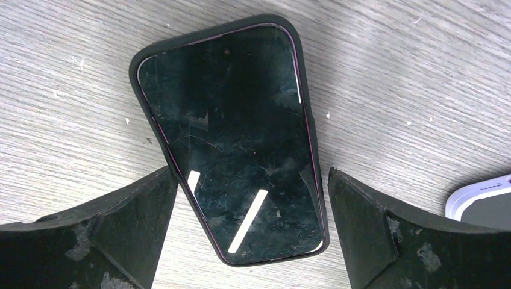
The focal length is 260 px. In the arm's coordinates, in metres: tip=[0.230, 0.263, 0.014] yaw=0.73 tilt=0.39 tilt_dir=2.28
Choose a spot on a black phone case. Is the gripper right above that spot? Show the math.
Black phone case: at (185, 39)
Going straight down, the gripper lands at: (251, 174)
Offset right in the picture ≈ -0.027 m
Offset up in the picture ≈ 0.073 m
Picture right, in the arm's axes = (cos(yaw), sin(yaw)) = (cos(0.73), sin(0.73)) = (0.745, 0.667)
Picture up, in the arm's axes = (-sin(yaw), cos(yaw)) = (-0.667, 0.745)
Move = offset right * picture right + offset up * picture up = -0.027 * (0.745, 0.667) + 0.073 * (-0.667, 0.745) = (-0.069, 0.036) m
New position = tip + move = (0.230, 0.263) + (-0.069, 0.036) = (0.161, 0.299) m
Distance to move = sqrt((-0.069)^2 + 0.036^2) = 0.078 m
Lined up (within 0.02 m)? 0.078 >= 0.02, so no
